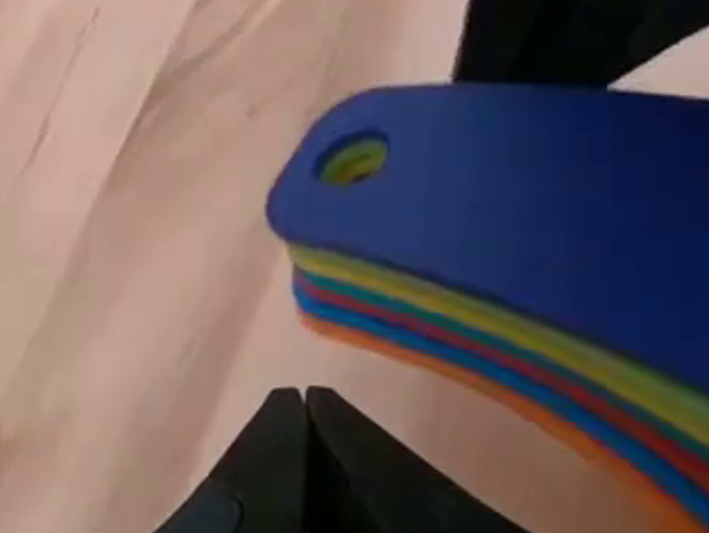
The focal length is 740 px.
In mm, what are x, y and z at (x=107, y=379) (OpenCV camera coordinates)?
(-57, 26, 162)

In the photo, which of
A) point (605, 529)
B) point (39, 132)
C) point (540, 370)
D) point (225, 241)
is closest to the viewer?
point (540, 370)

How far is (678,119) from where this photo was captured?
9.4 cm

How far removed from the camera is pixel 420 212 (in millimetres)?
98

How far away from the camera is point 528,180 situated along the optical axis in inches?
3.77

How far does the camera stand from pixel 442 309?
96mm

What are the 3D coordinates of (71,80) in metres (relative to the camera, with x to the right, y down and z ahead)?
(-0.083, -0.055, 0.207)

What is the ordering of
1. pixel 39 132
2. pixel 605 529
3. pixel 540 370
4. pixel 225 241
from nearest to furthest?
pixel 540 370 < pixel 605 529 < pixel 225 241 < pixel 39 132

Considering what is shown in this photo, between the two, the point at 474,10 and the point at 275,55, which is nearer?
the point at 474,10

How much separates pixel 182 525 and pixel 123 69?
0.571 feet

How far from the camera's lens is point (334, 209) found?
4.07 inches

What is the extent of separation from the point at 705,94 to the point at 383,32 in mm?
80

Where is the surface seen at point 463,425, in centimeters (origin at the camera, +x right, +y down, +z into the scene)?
(2.1, 3.2, 15.3)

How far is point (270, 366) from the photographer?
0.16 m

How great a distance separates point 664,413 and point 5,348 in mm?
144

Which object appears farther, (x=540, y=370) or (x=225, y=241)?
(x=225, y=241)

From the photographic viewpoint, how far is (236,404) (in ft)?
0.52

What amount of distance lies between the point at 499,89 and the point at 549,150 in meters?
0.01

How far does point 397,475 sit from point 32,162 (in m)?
0.16

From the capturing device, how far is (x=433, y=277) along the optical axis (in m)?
0.09

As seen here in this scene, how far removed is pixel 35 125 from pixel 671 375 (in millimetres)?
179

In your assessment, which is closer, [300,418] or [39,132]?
[300,418]

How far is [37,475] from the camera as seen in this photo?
15.1 centimetres
